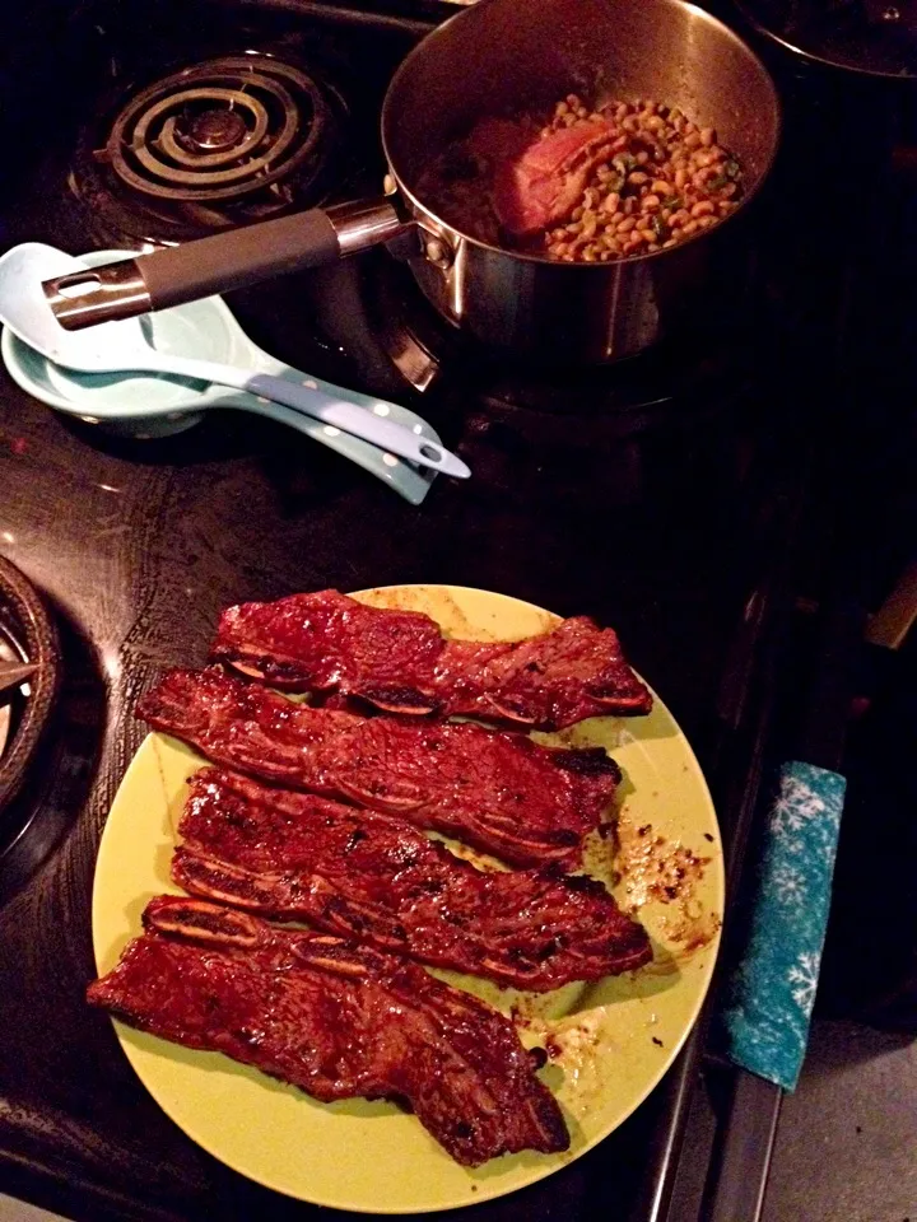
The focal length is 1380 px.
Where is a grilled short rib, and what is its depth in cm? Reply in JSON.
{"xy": [398, 766], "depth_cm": 61.6}
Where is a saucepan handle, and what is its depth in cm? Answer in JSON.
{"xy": [219, 262], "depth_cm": 63.4}
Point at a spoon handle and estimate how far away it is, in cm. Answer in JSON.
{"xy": [322, 411], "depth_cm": 69.6}
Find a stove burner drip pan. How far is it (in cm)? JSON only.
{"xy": [210, 149], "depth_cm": 82.1}
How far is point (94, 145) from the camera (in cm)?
83.7
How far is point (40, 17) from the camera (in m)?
0.889
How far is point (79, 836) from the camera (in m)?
0.621
